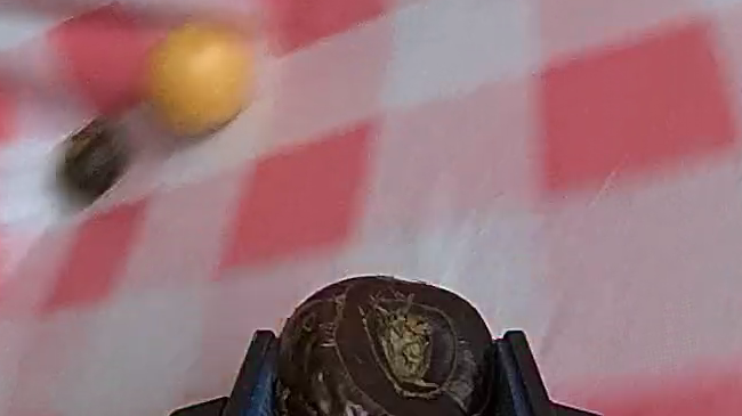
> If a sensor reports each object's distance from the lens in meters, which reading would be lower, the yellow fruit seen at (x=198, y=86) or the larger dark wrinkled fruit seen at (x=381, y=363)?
The larger dark wrinkled fruit
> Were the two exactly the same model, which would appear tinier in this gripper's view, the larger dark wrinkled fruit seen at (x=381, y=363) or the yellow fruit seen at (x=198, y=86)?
The yellow fruit
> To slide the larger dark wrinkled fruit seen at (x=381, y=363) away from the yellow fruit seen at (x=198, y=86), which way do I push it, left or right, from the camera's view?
Right
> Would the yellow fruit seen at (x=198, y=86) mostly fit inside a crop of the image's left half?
Yes
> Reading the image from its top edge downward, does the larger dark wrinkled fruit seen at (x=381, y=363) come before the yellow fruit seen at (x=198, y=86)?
No
